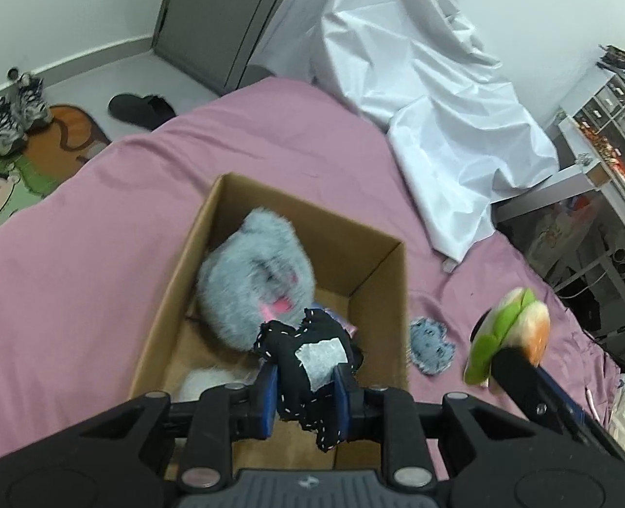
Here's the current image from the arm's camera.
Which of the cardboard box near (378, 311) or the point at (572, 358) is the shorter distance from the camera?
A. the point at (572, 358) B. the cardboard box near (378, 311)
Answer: B. the cardboard box near (378, 311)
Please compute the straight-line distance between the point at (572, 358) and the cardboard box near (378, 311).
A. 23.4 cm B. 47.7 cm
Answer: B. 47.7 cm
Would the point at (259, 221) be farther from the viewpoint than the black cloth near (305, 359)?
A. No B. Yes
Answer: B. Yes
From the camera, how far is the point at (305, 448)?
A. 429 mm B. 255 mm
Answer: B. 255 mm
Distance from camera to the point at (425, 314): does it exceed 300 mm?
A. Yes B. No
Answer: A. Yes
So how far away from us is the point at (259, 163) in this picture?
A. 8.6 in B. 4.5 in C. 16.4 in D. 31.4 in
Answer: C. 16.4 in
